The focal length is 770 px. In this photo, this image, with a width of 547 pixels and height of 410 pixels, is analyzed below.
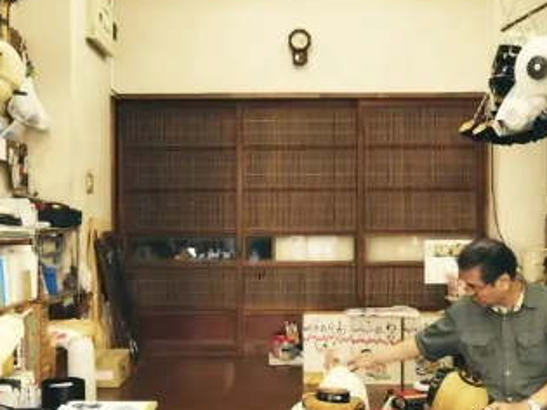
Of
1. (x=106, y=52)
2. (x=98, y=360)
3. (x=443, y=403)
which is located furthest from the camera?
(x=106, y=52)

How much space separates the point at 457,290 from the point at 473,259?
338 cm

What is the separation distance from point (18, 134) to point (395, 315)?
3.04 metres

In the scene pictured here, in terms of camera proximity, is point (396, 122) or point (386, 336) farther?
point (396, 122)

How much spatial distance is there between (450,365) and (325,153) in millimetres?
3422

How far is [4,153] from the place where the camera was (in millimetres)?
5026

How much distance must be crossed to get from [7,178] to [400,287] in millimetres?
3657

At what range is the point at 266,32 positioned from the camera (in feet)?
23.6

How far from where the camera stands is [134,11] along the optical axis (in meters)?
7.20

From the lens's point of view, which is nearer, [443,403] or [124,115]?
[443,403]

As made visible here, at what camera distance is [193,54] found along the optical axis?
718cm

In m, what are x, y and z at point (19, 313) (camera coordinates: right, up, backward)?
(-1.45, -0.62, -4.40)

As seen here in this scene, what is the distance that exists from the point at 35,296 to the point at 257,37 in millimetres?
3512

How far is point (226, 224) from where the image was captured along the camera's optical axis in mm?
7123

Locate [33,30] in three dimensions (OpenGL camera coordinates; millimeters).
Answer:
(-1738, 1261, -5697)

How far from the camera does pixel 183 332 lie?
708 cm

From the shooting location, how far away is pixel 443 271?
6276 mm

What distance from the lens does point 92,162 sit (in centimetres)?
634

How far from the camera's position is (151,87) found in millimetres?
7167

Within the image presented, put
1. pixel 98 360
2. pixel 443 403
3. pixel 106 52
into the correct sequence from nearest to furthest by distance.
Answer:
pixel 443 403
pixel 98 360
pixel 106 52

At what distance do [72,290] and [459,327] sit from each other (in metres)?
3.24

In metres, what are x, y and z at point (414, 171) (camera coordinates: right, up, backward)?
(1.30, 0.31, -7.16)

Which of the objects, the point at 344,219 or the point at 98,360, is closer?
the point at 98,360
